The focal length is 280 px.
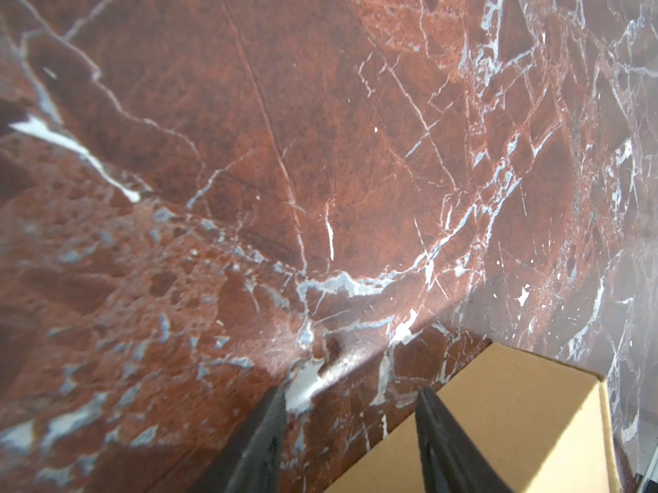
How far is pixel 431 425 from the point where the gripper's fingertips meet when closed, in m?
0.03

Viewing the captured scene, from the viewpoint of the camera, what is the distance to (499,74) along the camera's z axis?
0.15 meters

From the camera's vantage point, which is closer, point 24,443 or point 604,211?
point 24,443

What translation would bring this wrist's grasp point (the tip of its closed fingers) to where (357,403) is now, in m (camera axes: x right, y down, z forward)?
(0.006, 0.011, 0.021)

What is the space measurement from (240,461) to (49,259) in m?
0.07

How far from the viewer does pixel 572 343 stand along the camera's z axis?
0.693ft

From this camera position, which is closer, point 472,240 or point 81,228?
point 81,228

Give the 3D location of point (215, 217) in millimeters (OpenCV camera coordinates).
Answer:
(-35, -8, 89)

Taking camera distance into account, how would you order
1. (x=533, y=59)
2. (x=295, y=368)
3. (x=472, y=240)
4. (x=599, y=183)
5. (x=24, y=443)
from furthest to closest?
(x=599, y=183) > (x=533, y=59) > (x=472, y=240) > (x=295, y=368) > (x=24, y=443)

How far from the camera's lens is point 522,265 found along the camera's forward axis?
0.17m

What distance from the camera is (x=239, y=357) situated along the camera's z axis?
0.305 feet

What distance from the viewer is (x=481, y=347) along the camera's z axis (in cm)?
15.4

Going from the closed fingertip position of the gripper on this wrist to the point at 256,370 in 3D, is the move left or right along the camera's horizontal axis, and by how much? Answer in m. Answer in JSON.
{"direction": "left", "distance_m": 0.030}

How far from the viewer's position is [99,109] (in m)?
0.08

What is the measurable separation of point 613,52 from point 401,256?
12.19 inches

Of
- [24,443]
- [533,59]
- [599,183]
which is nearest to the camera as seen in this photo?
[24,443]

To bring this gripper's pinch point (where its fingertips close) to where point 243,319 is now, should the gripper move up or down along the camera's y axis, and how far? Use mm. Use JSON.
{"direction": "up", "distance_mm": 28}

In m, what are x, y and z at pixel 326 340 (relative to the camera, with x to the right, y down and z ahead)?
(-0.001, 0.034, 0.108)

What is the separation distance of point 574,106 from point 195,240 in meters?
0.28

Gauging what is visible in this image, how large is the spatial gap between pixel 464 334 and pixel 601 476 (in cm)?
8.3

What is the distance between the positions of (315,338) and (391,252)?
0.155ft

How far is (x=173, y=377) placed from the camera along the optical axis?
8.5 cm

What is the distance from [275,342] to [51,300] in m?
0.06

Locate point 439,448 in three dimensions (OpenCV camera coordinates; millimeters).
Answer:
(28, 48, 68)

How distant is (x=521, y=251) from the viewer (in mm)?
171

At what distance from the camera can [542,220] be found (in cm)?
18.4

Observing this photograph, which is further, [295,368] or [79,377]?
[295,368]
